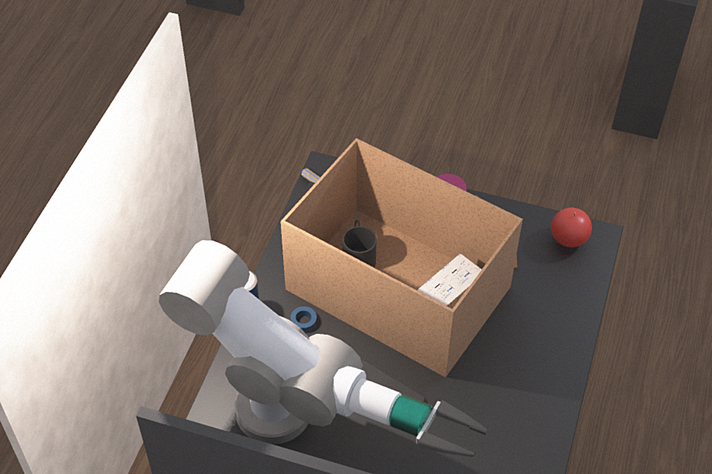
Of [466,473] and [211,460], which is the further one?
[466,473]

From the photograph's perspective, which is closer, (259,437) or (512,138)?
(259,437)

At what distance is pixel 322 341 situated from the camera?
2080 millimetres

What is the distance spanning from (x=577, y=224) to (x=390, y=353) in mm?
478

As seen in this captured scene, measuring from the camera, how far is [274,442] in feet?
7.214

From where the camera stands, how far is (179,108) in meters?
2.629

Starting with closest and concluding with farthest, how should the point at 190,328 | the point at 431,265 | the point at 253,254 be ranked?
the point at 190,328, the point at 431,265, the point at 253,254

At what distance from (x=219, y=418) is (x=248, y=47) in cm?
187.4

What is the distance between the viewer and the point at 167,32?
8.058 ft

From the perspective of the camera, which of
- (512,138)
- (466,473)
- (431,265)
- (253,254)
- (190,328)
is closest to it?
(190,328)

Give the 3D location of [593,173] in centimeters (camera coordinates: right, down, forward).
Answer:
(70.3, -18.8, 351.8)

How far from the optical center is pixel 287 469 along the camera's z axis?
197.4cm

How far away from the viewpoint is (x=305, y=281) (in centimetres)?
236.0

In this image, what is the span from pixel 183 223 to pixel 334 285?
0.665 m

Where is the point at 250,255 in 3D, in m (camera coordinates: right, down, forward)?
(-0.295, 0.051, 3.324)

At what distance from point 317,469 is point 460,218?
656mm

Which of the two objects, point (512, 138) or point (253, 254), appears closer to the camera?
point (253, 254)

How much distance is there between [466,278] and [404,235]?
21.6 cm

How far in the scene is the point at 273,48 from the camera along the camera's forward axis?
3.849 metres

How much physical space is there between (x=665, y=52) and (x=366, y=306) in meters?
1.502

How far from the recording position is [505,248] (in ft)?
7.383

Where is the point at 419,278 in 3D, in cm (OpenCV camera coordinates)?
(13.0, 8.6, 244.5)

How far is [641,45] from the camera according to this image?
10.988ft
